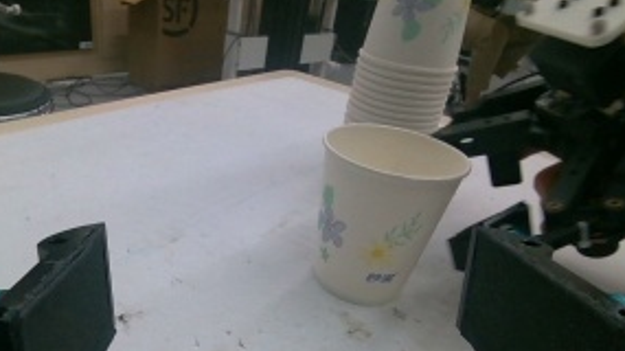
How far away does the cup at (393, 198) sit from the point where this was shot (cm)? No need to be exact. Roughly 22 cm.
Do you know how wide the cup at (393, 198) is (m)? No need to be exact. roughly 0.06 m
